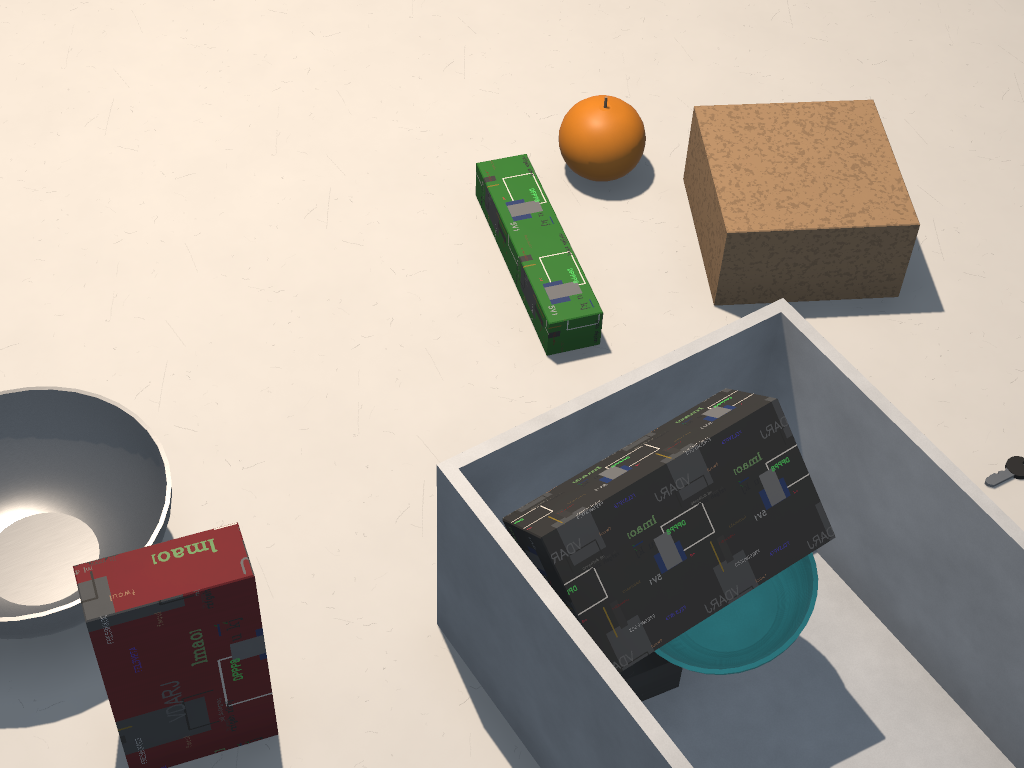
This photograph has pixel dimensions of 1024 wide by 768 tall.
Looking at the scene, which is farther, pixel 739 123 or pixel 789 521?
pixel 739 123

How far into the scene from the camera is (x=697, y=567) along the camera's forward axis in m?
0.939

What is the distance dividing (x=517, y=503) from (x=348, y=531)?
0.163 m

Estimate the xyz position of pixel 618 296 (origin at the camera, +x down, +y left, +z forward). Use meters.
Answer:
(-0.069, -0.084, 1.284)

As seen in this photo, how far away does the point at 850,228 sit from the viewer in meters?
1.229

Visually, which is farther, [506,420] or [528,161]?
[528,161]

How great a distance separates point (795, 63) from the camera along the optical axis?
1.485m

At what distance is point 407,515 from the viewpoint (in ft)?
3.731

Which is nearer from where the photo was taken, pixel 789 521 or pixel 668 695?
pixel 789 521

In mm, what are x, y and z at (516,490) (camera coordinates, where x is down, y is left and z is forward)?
(65, -3, 1004)

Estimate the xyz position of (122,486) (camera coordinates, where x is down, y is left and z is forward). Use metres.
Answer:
(0.070, 0.266, 1.120)

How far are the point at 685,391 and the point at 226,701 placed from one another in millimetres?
342

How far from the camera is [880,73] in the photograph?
1480 mm

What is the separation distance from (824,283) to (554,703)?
1.556 ft

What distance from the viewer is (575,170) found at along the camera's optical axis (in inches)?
53.14

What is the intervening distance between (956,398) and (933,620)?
24.5cm

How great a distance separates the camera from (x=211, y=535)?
90.7 cm

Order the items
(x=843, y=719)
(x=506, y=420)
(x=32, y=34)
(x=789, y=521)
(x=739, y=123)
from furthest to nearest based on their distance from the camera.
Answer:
(x=32, y=34) → (x=739, y=123) → (x=506, y=420) → (x=843, y=719) → (x=789, y=521)

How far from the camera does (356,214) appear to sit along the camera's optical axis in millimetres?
1335

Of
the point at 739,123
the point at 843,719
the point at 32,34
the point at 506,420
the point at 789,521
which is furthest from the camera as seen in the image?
the point at 32,34

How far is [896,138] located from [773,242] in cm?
25.6

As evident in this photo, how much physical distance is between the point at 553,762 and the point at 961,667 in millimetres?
265

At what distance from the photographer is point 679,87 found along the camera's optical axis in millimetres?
1457
